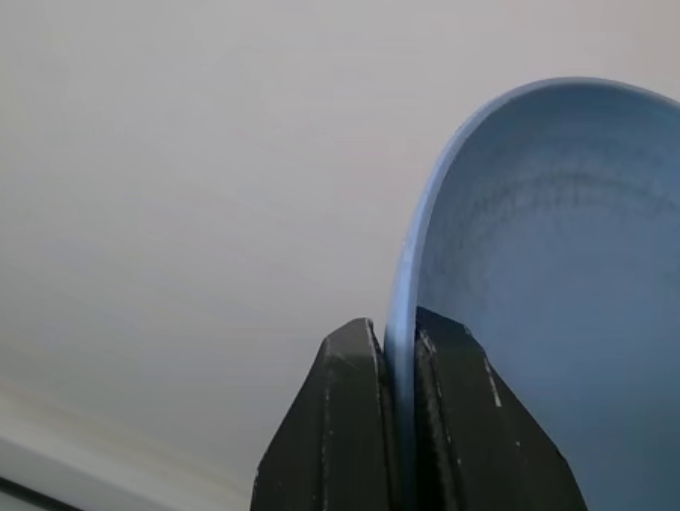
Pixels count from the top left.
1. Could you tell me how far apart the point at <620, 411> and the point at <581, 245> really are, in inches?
1.7in
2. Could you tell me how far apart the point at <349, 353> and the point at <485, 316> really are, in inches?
2.6in
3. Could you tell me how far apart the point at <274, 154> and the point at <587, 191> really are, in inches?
26.5in
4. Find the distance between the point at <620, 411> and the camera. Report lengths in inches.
5.7in
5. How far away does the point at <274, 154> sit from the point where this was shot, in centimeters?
80.0cm
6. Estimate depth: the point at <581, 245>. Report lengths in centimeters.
15.3cm
